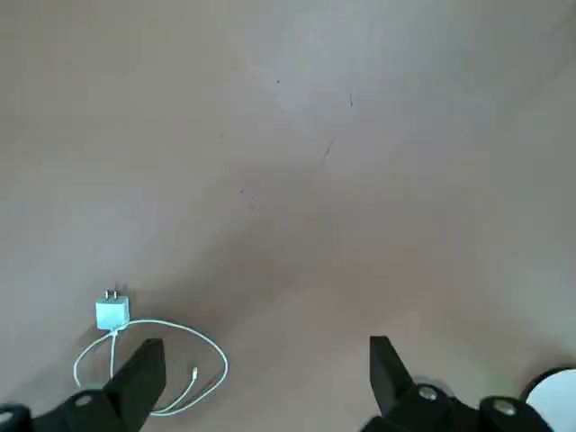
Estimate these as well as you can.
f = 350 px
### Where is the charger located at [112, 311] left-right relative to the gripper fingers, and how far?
Left by 251 millimeters.

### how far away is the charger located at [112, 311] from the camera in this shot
508 millimeters.

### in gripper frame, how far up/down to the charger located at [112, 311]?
Down by 124 millimeters.

